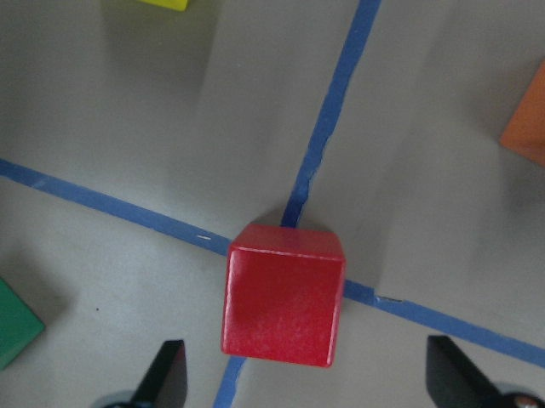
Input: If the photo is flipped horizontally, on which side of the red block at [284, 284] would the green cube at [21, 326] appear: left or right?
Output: right
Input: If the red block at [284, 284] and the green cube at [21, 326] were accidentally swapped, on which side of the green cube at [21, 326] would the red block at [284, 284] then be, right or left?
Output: left
